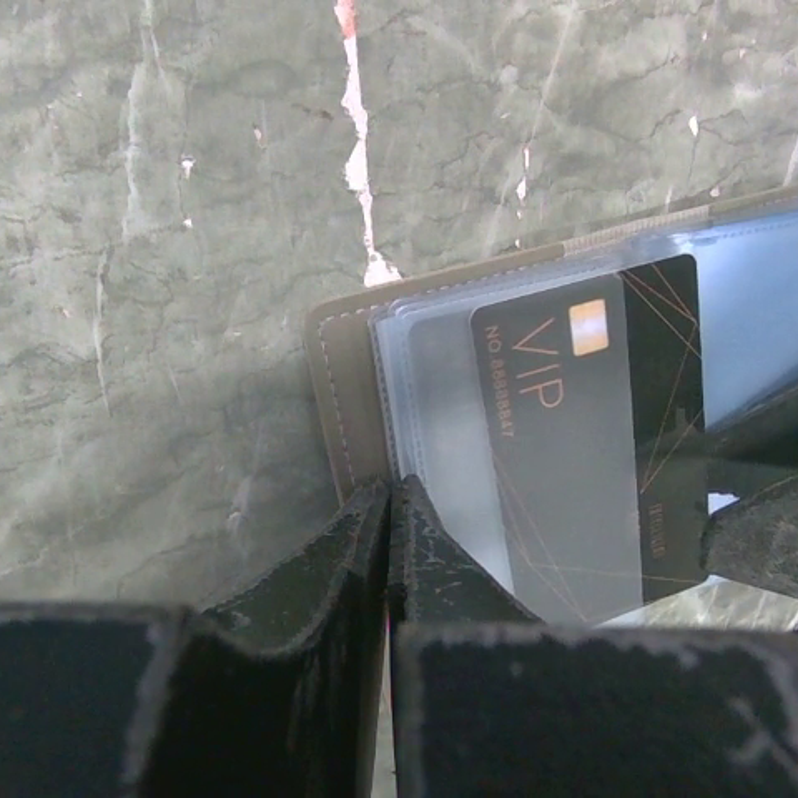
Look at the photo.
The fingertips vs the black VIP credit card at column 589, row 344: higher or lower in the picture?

Lower

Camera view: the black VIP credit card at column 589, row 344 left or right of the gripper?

Right

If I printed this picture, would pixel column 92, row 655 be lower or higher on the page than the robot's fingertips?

Lower

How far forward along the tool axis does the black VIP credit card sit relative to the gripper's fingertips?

1.1 in

